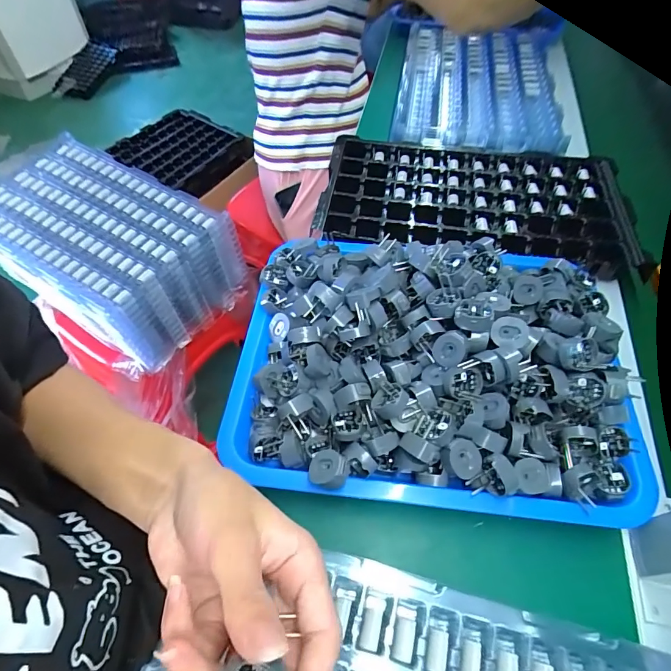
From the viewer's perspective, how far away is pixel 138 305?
588mm

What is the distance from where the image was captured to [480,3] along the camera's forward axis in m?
0.592

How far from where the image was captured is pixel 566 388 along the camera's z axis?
32.3 cm

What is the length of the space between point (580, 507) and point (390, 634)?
0.159 metres

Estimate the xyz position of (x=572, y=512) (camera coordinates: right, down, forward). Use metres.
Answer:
(0.168, 0.126, 0.299)

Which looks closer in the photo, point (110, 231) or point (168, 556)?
point (168, 556)

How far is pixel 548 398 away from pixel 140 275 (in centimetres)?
51.8

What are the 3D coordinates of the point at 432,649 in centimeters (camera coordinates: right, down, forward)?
(5.7, 18.5, 24.8)

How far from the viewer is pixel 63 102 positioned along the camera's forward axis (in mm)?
2279

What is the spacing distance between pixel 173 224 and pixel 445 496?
1.793 feet

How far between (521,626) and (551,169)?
1.599 ft

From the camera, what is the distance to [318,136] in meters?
0.736

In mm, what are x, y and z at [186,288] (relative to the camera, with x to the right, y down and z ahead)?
(-229, -73, 650)

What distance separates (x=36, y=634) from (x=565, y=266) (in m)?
0.448

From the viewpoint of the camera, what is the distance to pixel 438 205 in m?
0.497

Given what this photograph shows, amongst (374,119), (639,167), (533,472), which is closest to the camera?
(533,472)

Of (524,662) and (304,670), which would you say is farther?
(524,662)

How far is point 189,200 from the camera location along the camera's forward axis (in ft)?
2.218

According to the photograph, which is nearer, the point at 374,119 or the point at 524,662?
the point at 524,662

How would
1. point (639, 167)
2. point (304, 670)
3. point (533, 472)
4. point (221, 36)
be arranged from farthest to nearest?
1. point (221, 36)
2. point (639, 167)
3. point (533, 472)
4. point (304, 670)

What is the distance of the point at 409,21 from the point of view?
736 mm

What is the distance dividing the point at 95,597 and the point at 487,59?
2.589 feet

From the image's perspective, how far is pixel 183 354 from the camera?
2.417 feet
